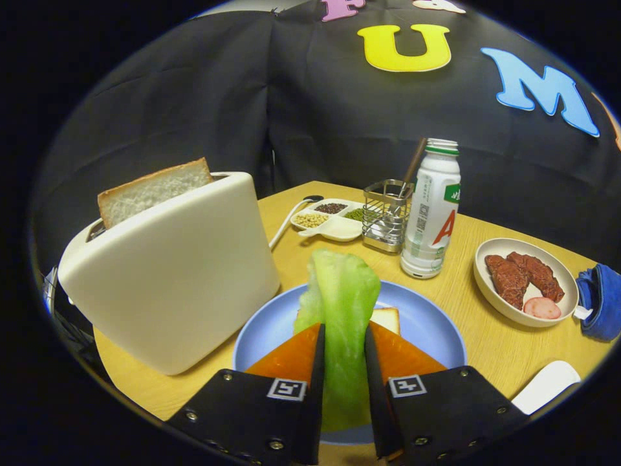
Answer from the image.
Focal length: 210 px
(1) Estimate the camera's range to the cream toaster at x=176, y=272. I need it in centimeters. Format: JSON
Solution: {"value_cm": 13.5}
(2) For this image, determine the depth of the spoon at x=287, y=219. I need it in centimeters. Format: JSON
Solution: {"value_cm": 40.7}
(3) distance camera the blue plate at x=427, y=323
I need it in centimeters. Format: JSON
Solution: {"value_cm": 16.3}
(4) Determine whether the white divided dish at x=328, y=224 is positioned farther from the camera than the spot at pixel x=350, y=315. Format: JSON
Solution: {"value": true}
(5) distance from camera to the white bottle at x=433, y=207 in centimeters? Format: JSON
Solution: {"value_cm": 20.4}
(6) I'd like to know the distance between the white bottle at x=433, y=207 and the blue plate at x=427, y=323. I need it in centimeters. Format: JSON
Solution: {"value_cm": 14.7}
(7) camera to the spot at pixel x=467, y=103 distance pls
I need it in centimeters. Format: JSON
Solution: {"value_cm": 30.1}
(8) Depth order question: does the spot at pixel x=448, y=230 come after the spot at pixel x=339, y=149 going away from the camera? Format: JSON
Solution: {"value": false}
